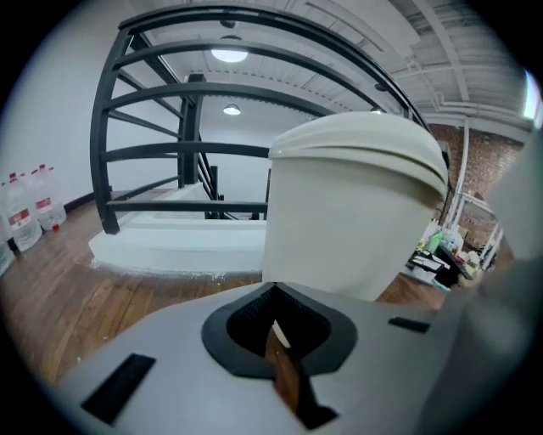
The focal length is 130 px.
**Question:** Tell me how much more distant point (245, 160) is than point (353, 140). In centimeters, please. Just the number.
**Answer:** 317.9

